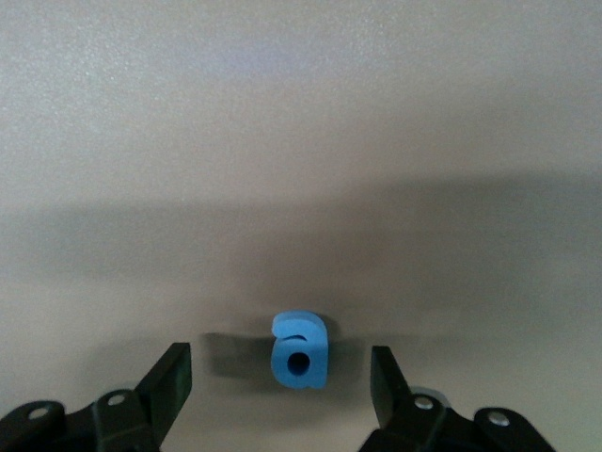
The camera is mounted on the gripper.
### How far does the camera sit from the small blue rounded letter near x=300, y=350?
14.7 centimeters.

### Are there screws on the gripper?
Yes, screws are visible on the gripper.

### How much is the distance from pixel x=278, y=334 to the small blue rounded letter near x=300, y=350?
1.1 centimeters.

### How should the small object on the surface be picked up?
Grip gently by its sides

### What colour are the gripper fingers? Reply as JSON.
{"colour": "black"}

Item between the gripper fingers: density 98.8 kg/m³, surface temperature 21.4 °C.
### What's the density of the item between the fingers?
98.8 kg/m³

